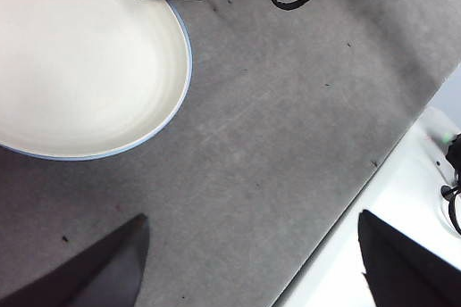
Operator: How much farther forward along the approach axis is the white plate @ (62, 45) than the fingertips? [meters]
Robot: 0.225 m.
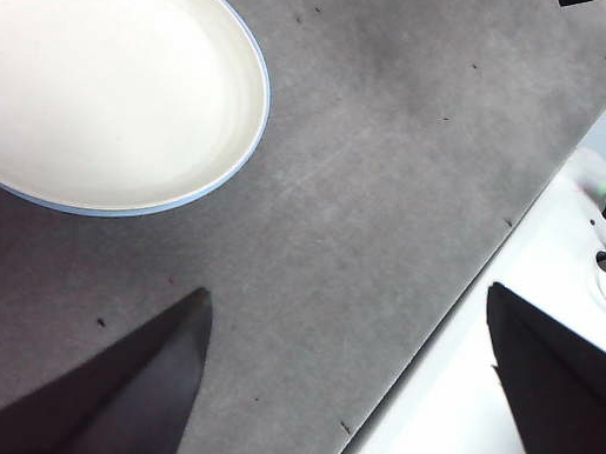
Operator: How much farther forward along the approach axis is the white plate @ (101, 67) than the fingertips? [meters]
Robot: 0.211 m.
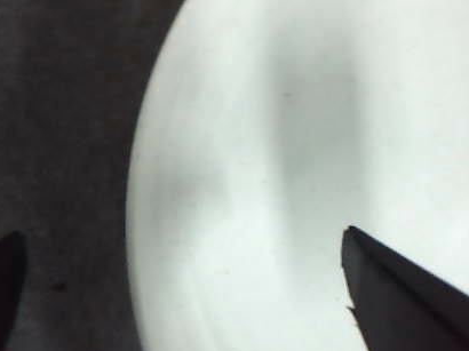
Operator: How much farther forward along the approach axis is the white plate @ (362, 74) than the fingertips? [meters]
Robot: 0.049 m.
